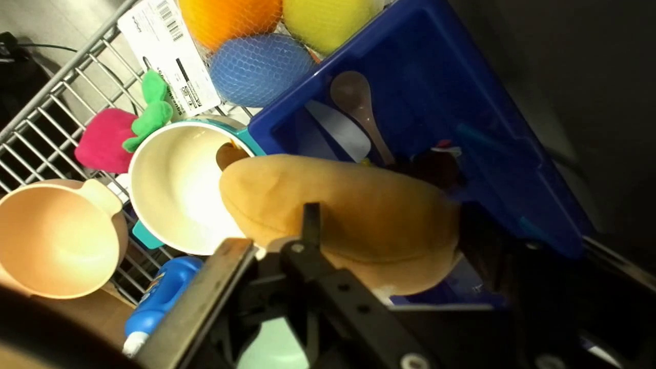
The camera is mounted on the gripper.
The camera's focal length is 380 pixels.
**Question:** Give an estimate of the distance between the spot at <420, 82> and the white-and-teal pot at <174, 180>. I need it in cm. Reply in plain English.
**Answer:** distance from the spot at <420, 82> to the white-and-teal pot at <174, 180> is roughly 24.9 cm

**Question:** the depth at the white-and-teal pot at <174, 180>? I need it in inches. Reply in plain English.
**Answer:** The white-and-teal pot at <174, 180> has a depth from the camera of 14.6 in.

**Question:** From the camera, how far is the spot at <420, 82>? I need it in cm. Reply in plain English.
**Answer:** From the viewpoint of this photo, the spot at <420, 82> is 29.9 cm away.

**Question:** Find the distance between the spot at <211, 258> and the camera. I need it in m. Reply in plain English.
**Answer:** Relative to the camera, the spot at <211, 258> sits at a depth of 0.115 m.

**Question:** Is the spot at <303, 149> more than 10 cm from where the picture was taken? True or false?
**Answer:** true

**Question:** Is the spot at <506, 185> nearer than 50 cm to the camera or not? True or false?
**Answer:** true

